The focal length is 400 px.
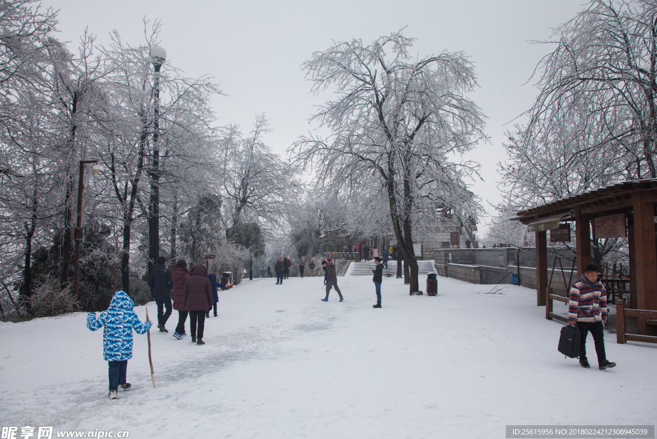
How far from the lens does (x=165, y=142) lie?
1734 centimetres

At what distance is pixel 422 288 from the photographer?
811 inches

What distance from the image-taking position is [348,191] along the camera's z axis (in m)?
16.3

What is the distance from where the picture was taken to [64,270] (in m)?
12.9

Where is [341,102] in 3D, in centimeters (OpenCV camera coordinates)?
(54, -476, 1646)

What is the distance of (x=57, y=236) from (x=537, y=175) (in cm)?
1854

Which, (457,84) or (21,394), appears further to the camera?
(457,84)

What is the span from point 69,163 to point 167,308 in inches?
264

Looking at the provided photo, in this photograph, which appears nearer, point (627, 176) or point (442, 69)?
point (627, 176)

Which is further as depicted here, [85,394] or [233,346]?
[233,346]

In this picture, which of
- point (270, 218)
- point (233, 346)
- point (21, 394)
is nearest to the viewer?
point (21, 394)

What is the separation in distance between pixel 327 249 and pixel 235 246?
20.5 metres

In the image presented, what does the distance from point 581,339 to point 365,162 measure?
418 inches

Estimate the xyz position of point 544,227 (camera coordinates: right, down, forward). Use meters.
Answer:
(5.88, 0.22, 11.01)

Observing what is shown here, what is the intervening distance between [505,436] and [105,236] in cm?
1649

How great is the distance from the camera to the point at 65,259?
42.4 ft

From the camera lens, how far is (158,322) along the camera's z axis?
31.2 feet

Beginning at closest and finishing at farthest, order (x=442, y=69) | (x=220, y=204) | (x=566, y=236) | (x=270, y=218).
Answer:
(x=566, y=236) < (x=442, y=69) < (x=220, y=204) < (x=270, y=218)

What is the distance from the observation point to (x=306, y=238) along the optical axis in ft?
156

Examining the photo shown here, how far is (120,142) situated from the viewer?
49.9 feet

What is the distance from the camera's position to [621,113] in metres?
10.7

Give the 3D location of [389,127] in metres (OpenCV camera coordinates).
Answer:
(2.28, -3.46, 15.23)

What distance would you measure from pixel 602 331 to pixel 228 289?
56.9 feet
